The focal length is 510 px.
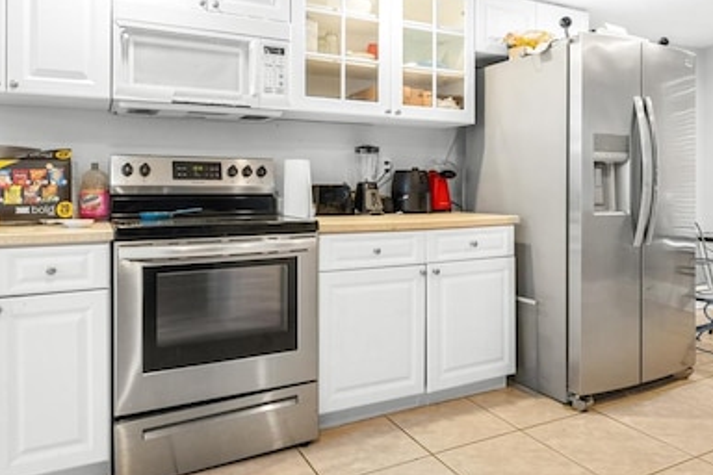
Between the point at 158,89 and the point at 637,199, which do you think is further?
the point at 637,199

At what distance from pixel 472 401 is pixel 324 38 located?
206 cm

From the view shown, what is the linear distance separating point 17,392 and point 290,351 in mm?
996

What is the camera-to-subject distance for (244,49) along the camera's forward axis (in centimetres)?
238

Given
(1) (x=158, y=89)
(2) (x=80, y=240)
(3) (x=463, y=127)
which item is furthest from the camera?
(3) (x=463, y=127)

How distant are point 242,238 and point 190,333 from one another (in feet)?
1.37

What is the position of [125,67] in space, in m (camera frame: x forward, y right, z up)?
(2.15, -1.01, 0.75)

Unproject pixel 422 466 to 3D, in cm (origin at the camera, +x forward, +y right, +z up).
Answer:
(215, 26, -90)

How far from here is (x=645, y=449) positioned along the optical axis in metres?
2.31

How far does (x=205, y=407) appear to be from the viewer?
6.82ft

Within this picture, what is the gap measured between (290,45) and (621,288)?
6.92 feet

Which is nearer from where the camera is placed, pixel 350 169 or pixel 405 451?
pixel 405 451

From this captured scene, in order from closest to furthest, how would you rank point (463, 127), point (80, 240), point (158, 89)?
1. point (80, 240)
2. point (158, 89)
3. point (463, 127)

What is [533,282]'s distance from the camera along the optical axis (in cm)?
288

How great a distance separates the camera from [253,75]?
2378mm

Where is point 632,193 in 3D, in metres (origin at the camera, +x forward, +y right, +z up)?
(2.73, 1.44, 0.24)

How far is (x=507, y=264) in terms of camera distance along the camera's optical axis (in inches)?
111

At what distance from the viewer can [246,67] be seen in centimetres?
239

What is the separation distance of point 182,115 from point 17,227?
0.91 m

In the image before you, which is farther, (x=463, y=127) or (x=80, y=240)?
(x=463, y=127)

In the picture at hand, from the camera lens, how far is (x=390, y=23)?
108 inches

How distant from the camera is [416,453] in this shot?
225 centimetres

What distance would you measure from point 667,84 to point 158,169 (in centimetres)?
273
